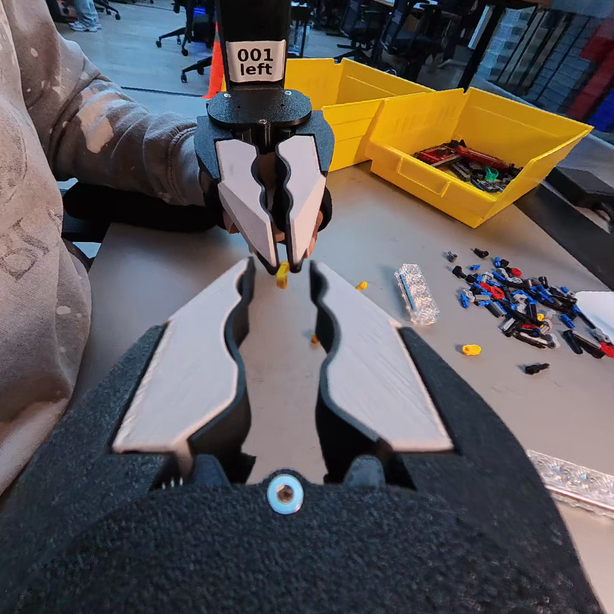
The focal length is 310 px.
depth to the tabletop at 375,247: 37.6 cm
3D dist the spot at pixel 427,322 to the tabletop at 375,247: 11.7 cm
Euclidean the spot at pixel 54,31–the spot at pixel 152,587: 39.8 cm
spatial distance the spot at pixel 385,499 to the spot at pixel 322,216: 23.2 cm
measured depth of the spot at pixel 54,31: 24.5 cm
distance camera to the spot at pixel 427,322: 30.2 cm
